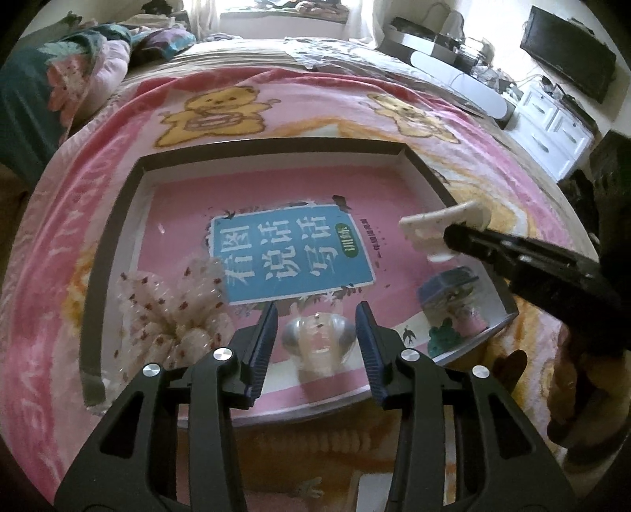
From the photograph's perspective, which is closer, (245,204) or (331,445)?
(331,445)

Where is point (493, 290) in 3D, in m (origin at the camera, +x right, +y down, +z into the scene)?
(0.153, 0.034, 0.166)

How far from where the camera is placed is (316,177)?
0.805ft

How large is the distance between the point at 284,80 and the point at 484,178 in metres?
0.449

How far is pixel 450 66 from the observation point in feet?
4.179

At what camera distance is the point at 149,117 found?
299mm

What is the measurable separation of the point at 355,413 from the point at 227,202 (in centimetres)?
19.7

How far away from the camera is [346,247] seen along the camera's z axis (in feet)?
0.642

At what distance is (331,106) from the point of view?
1.227 ft

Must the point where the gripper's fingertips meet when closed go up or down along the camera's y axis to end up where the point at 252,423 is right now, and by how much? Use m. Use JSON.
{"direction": "down", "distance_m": 0.043}

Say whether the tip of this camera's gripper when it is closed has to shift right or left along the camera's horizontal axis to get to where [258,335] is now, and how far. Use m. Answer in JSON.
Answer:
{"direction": "left", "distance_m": 0.022}

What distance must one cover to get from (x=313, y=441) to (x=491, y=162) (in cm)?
54.2

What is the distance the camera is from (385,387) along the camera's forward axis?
66 millimetres

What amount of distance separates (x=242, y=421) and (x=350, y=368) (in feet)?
0.255

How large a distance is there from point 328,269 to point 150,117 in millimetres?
402

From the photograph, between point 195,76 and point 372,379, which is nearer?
point 372,379

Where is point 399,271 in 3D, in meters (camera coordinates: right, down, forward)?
(0.069, 0.016, 0.192)

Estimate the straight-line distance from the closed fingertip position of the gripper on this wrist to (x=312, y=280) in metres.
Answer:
0.047

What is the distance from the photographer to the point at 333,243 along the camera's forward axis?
0.196m

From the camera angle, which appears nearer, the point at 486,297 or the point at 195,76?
the point at 486,297

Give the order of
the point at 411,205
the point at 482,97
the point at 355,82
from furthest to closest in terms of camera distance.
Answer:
1. the point at 482,97
2. the point at 355,82
3. the point at 411,205

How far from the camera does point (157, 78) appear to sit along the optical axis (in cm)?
34.9

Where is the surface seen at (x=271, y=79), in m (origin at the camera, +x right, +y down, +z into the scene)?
(-0.095, -0.371, 0.424)

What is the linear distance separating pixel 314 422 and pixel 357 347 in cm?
5.8

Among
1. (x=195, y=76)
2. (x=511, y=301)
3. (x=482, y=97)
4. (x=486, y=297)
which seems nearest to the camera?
(x=511, y=301)

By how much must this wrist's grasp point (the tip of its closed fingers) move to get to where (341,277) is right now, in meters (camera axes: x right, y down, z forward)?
(0.020, -0.015, 0.050)

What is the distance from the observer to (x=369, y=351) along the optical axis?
3.44 inches
